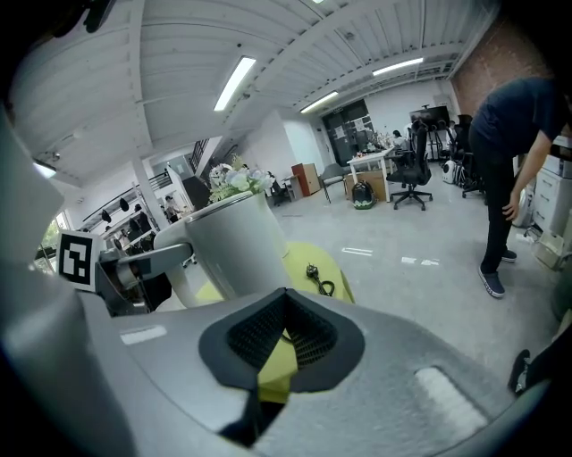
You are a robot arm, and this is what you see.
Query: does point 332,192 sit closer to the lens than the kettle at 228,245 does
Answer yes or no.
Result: No.
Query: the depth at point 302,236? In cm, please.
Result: About 195 cm.
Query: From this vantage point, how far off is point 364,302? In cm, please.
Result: About 77 cm.
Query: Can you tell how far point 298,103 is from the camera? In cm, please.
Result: About 328 cm.
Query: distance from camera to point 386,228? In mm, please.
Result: About 1336 mm.
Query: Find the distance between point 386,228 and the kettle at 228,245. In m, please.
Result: About 1.68 m.
